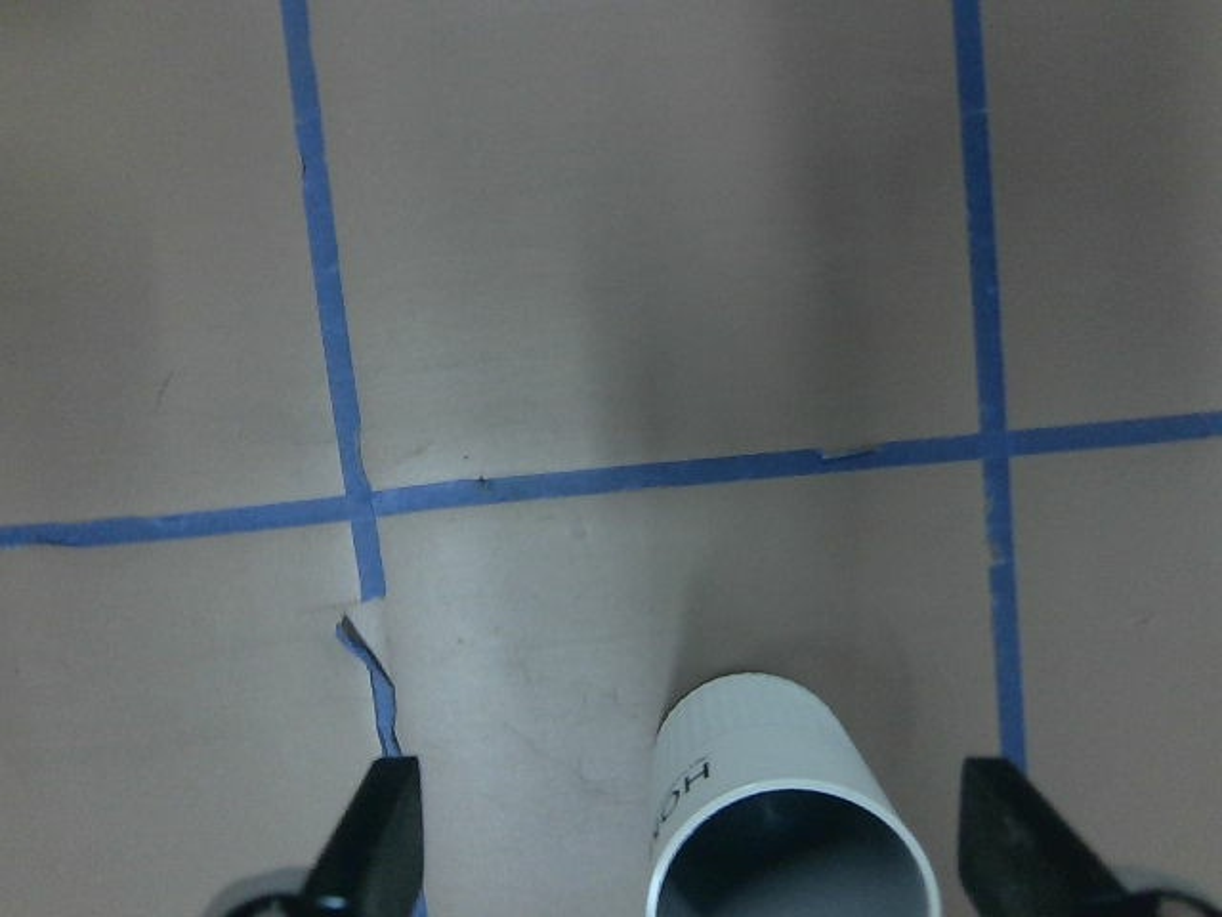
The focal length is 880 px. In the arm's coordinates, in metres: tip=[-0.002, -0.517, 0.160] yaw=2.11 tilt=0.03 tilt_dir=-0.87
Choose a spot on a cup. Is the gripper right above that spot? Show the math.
Cup: at (749, 753)
Spot straight below the gripper: (665, 568)
Offset right in the picture ≈ 0.023 m
Offset up in the picture ≈ -0.039 m
Picture right, in the arm's axes = (cos(yaw), sin(yaw)) = (cos(2.11), sin(2.11)) = (-0.513, 0.858)
Picture up, in the arm's axes = (-sin(yaw), cos(yaw)) = (-0.858, -0.513)
Move = offset right × picture right + offset up × picture up = 0.023 × (-0.513, 0.858) + (-0.039) × (-0.858, -0.513) = (0.022, 0.040) m
New position = tip + move = (-0.002, -0.517) + (0.022, 0.040) = (0.020, -0.477) m
Length of the move = √(0.022² + 0.040²) = 0.046 m
Lined up (within 0.02 m)? 0.046 ≥ 0.02, so no
